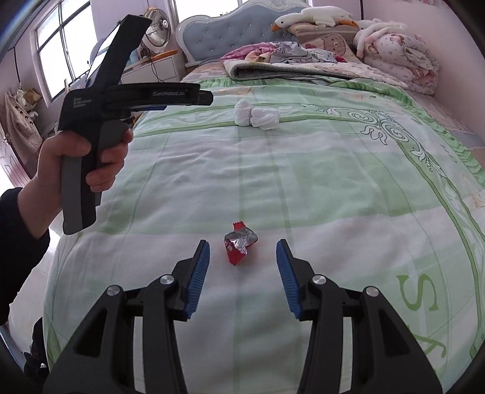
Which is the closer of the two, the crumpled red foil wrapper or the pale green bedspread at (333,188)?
The crumpled red foil wrapper is nearer the lens.
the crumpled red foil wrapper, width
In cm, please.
That'd be about 2.1 centimeters.
